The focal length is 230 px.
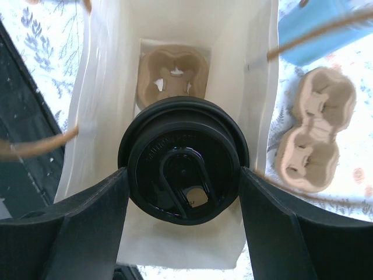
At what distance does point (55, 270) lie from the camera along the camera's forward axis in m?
0.067

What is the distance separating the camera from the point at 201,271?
41.8 cm

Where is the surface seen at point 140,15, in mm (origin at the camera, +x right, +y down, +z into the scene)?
(-45, -125, 223)

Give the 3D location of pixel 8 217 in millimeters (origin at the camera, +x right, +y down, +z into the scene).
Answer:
(-289, 123, 369)

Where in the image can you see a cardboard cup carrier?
[172,79]

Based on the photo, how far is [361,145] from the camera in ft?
1.542

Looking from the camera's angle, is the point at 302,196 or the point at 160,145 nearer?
the point at 160,145

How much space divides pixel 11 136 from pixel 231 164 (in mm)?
388

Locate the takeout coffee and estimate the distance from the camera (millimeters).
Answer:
(183, 160), 142 millimeters

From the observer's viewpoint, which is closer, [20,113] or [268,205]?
[268,205]

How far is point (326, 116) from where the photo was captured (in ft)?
1.392

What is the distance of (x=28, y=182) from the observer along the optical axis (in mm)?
373

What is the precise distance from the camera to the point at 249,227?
0.401 feet

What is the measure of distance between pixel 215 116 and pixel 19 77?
38.3 cm

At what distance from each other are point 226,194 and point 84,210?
0.295 feet

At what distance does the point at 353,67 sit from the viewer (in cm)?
46.7

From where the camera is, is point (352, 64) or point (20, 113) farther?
point (352, 64)

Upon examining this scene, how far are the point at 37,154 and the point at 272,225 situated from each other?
1.295ft

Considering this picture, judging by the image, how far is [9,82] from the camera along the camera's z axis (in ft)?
1.212
